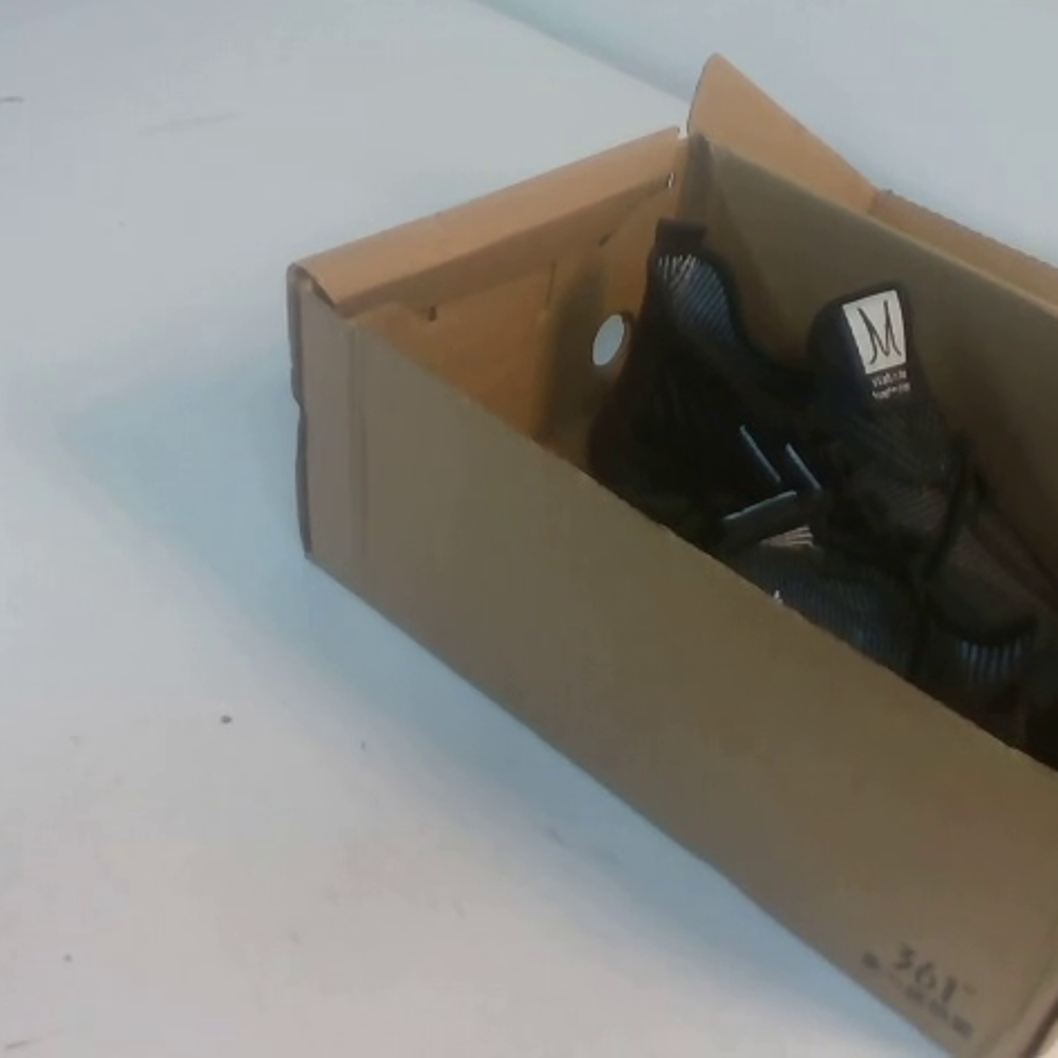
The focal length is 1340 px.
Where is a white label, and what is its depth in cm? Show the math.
Location: (873, 318)
Opposite edges: (868, 296), (892, 368)
Span in pixels = sqrt((892 - 868)^2 + (368 - 296)^2) = 76 px
Actual span ≈ 2.8 cm
Depth = focal length * actual span / span in pixels = 1340 * 2.8 / 76 = 49.4 cm
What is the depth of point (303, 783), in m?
0.44
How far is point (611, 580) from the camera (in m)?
0.41
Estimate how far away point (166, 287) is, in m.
0.65
